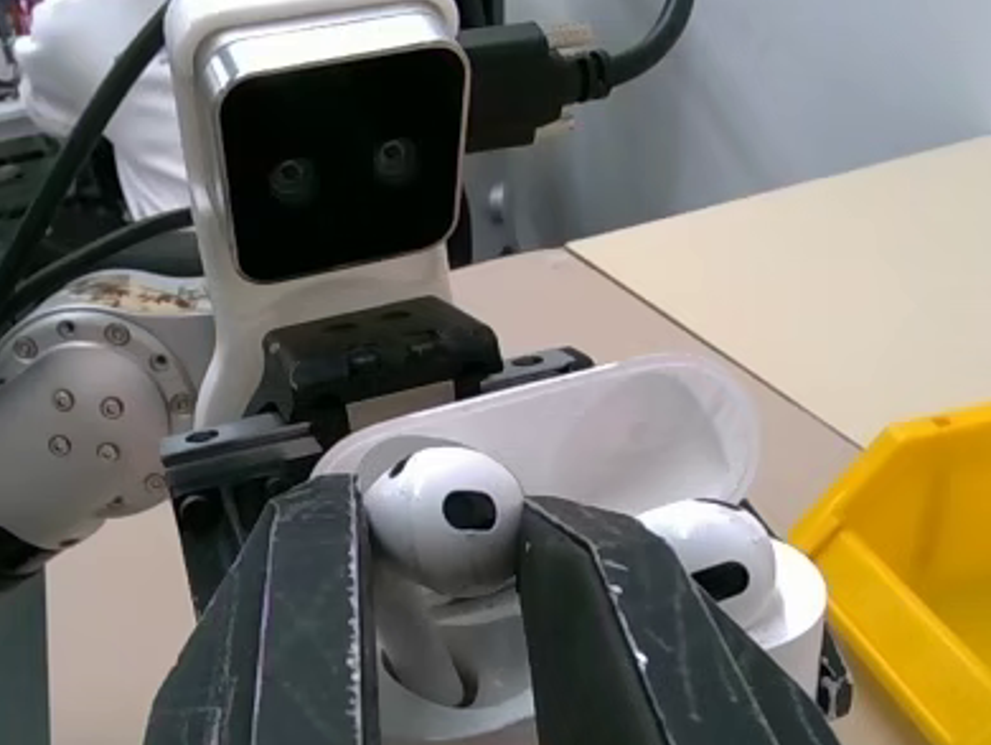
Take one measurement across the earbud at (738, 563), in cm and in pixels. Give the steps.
True span ~ 1.5 cm
Edge pixels: (681, 501), (771, 598)
Span in pixels = sqrt((771 - 681)**2 + (598 - 501)**2) = 132 px
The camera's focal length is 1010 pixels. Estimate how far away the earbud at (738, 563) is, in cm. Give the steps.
Depth = focal length * true span / span in pixels = 1010 * 1.5 / 132 = 11.5 cm
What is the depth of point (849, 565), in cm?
35.4
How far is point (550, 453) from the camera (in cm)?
12.5
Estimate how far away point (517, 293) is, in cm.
71.2
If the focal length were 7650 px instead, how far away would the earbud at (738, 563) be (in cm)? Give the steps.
Depth = focal length * true span / span in pixels = 7650 * 1.5 / 132 = 86.9 cm
